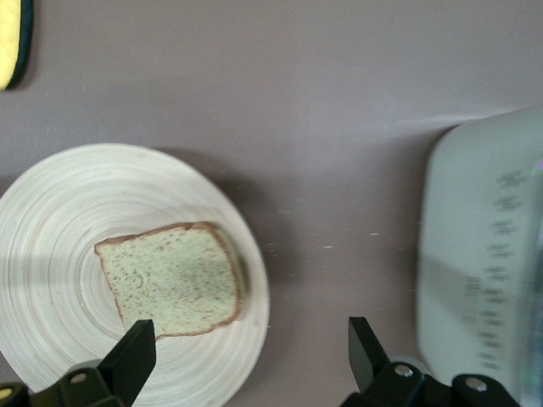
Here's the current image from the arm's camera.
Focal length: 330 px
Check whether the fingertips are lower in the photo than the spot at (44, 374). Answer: No.
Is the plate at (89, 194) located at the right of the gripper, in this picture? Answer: No.
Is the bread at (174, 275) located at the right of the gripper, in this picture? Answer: No.
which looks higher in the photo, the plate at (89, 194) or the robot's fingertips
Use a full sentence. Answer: The plate at (89, 194) is higher in the photo.
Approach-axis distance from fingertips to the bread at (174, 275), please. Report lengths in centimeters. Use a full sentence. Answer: The forward offset of the bread at (174, 275) from the gripper's fingertips along the gripper's axis is 15.2 cm.
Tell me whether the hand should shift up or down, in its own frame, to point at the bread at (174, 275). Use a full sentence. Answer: To aim directly at the bread at (174, 275), the end effector must shift, in its own frame, down.
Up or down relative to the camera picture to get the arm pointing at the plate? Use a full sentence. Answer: Judging by the wrist camera, the tool tip reaches alignment with the plate by moving up.
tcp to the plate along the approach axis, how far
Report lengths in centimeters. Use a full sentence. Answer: The approach depth from the fingertips to the plate is about 17.1 cm.
